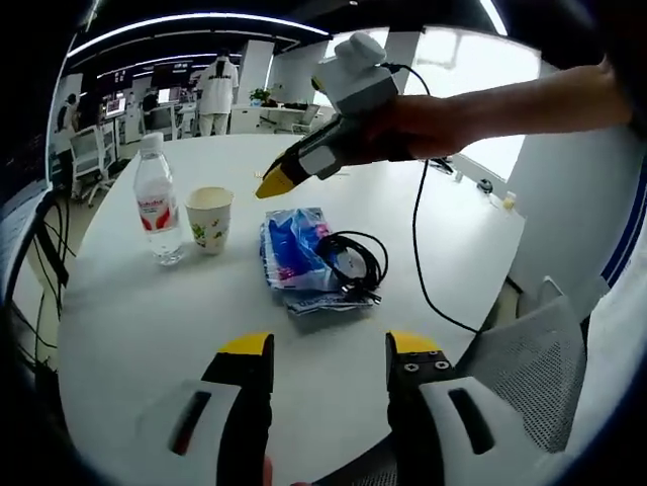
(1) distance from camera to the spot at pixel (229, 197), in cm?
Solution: The spot at pixel (229, 197) sits about 26 cm away.
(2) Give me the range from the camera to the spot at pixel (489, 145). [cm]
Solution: Depth: 172 cm.
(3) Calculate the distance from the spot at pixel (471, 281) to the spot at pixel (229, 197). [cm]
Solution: That's roughly 46 cm.
